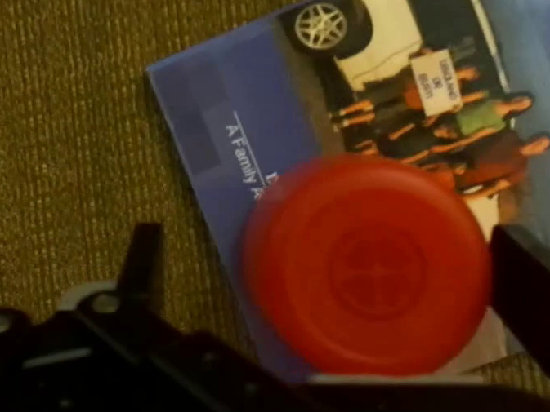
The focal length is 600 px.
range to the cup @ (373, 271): 163 mm
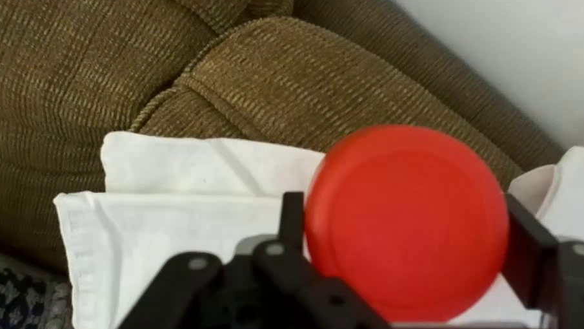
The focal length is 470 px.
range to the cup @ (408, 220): 139 mm
